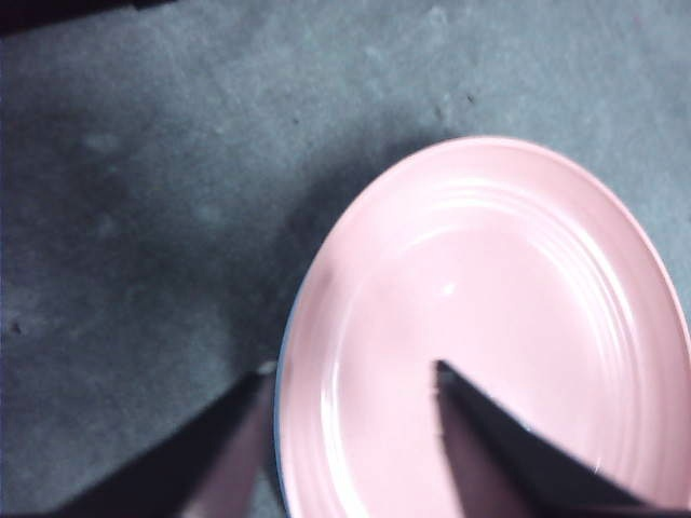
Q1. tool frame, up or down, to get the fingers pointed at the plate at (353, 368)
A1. down

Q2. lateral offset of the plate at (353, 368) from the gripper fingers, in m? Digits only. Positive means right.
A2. -0.001

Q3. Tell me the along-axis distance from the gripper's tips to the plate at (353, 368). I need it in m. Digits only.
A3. 0.055

